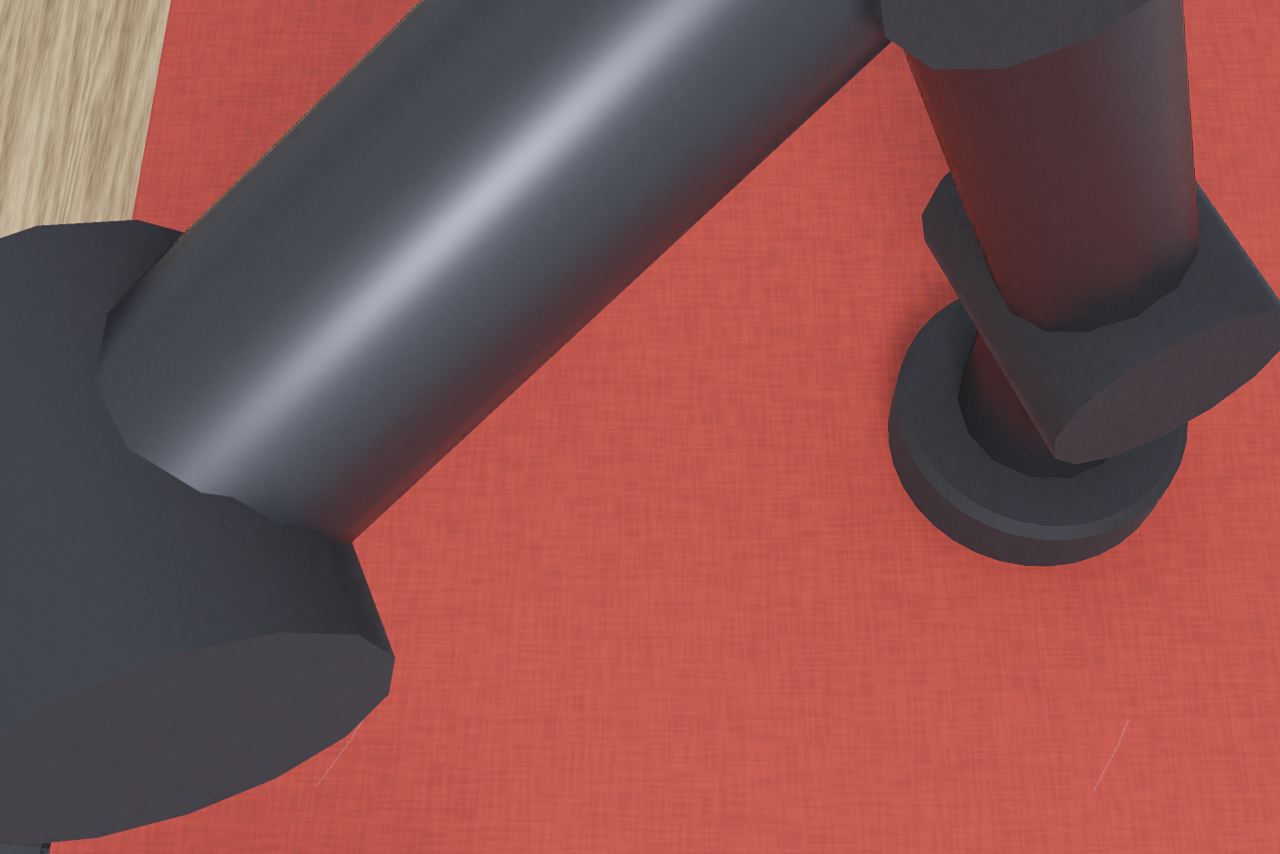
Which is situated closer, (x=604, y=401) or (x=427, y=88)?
(x=427, y=88)

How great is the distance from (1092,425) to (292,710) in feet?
0.980

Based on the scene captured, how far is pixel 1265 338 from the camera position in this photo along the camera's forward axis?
510 millimetres

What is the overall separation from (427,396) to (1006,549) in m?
0.370

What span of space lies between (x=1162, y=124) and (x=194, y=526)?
0.817ft

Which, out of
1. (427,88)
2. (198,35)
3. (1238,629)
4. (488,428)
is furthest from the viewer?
(198,35)

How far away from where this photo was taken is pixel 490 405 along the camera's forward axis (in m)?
0.308

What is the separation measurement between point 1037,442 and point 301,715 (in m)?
0.341

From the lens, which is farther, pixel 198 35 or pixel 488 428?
pixel 198 35

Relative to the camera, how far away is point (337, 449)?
28.9cm

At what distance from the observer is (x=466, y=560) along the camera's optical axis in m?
0.631

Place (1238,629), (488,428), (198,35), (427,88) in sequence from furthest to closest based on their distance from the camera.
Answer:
(198,35) > (488,428) > (1238,629) > (427,88)

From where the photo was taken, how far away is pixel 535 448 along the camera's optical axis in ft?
2.137

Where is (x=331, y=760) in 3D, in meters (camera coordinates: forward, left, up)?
(0.597, 0.114, -0.123)

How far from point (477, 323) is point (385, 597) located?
0.357m

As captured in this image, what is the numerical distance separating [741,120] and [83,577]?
0.137 m

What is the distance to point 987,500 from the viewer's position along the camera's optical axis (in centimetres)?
60.0

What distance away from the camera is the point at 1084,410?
499 mm

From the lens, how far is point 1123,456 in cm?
60.7

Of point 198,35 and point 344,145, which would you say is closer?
point 344,145

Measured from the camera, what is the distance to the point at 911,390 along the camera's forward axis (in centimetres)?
62.0

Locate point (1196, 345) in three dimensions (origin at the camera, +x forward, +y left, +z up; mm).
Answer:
(489, -169, 25)

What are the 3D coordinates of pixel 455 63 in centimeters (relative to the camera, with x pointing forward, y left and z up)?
(27.6, 3.2, 6.2)
